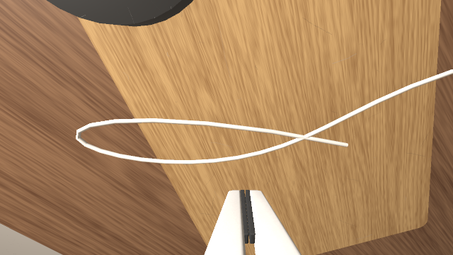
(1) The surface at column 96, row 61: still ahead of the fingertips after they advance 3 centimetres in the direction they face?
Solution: Yep.
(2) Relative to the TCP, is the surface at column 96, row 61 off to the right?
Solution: Nope.
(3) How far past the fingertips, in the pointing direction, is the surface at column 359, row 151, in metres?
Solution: 0.055 metres.
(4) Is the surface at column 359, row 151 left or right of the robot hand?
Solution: Right.
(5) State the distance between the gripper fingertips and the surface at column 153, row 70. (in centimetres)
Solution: 10.3 centimetres.
